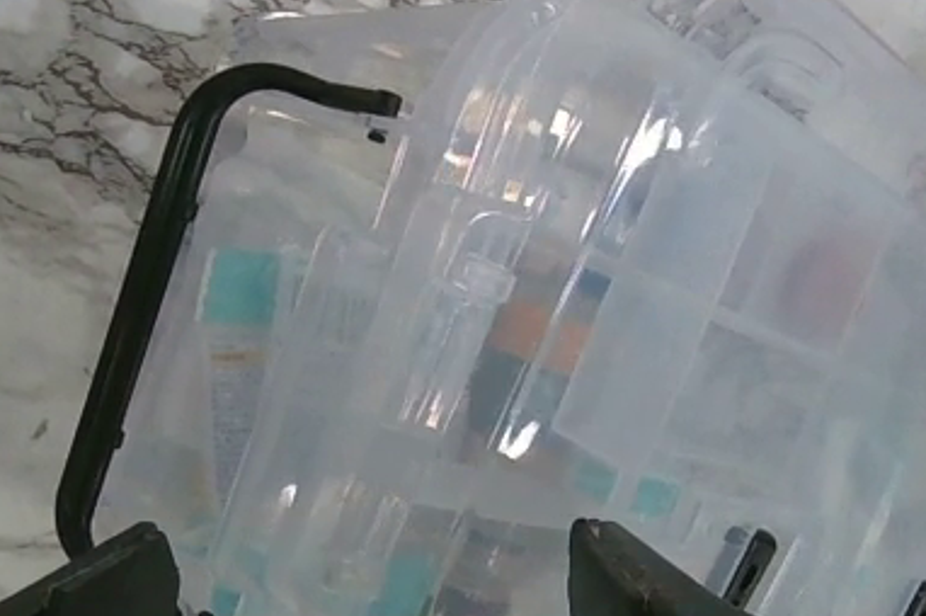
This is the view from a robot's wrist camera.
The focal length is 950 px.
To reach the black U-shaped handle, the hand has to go left.
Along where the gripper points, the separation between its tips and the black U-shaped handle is 7.0 cm.
